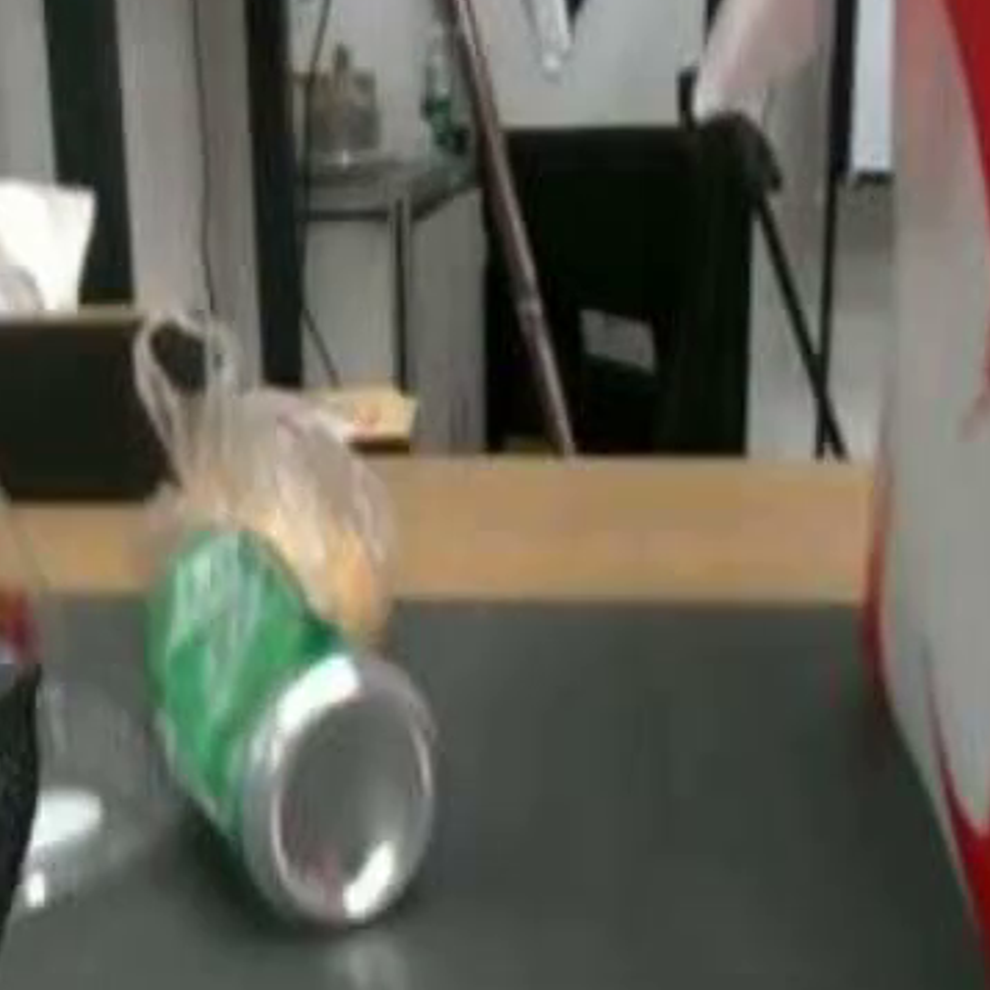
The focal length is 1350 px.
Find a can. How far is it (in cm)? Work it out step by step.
Location: (297, 734)
Edge pixels: (203, 810), (361, 651)
Size in pixels = sqrt((361 - 203)^2 + (810 - 651)^2) = 224 px
Real size: about 5.7 cm
Depth = focal length * real size / size in pixels = 1350 * 5.7 / 224 = 34.4 cm
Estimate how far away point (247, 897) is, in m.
0.37
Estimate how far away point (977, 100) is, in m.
0.28
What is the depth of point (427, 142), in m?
2.69
